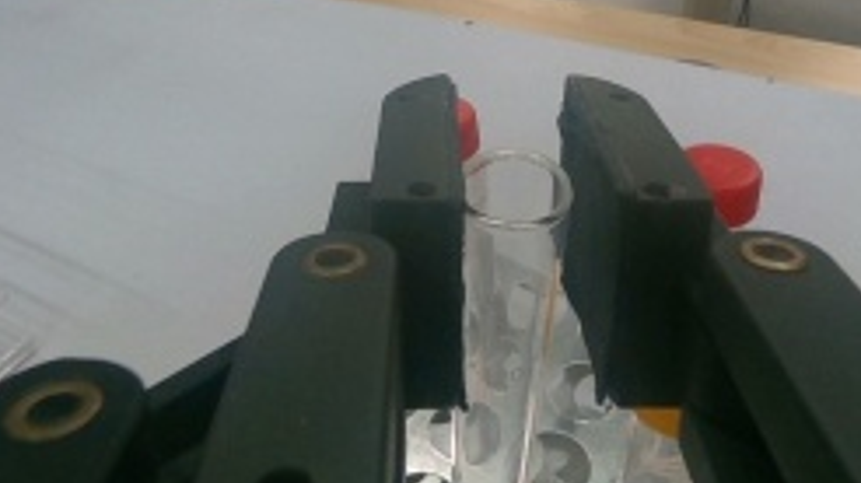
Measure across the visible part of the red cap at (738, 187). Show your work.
True size ≈ 1.9 cm
Endpoints: (714, 145), (754, 215)
Apparent size = √((754 - 714)² + (215 - 145)²) = 81 px
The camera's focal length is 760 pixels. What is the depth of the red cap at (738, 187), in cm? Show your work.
Distance from the camera = focal length × true size / apparent size = 760 × 1.9 / 81 = 17.8 cm
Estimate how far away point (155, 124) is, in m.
0.45
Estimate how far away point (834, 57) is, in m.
0.51
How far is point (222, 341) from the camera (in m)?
0.31
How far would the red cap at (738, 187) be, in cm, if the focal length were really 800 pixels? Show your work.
Distance from the camera = focal length × true size / apparent size = 800 × 1.9 / 81 = 18.8 cm
